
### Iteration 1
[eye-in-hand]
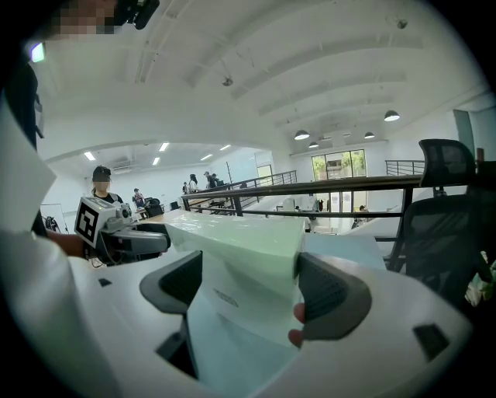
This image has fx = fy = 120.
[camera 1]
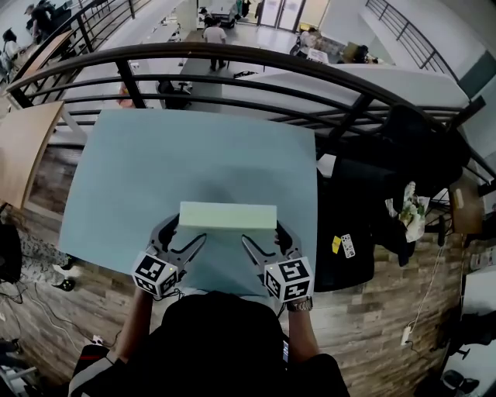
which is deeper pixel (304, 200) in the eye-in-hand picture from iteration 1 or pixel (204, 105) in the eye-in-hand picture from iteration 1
pixel (304, 200) in the eye-in-hand picture from iteration 1
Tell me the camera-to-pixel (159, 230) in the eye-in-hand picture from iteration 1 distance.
0.22 m

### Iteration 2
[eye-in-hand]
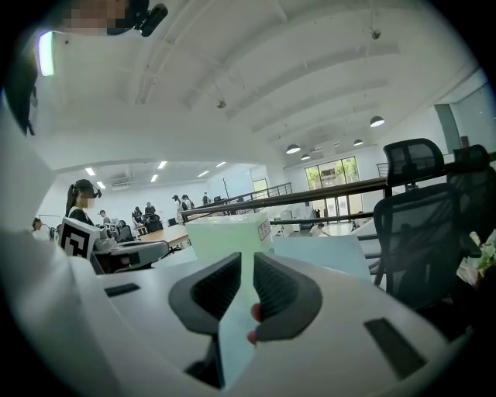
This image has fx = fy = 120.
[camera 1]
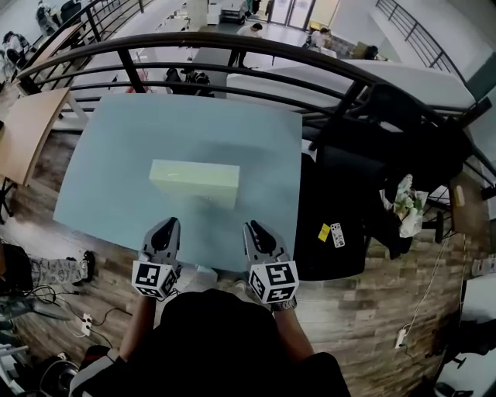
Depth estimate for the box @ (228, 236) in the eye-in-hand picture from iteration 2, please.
0.25 m
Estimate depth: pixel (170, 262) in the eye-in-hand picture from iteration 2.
0.67 m
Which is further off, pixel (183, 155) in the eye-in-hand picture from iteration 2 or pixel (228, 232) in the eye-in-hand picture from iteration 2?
pixel (183, 155) in the eye-in-hand picture from iteration 2
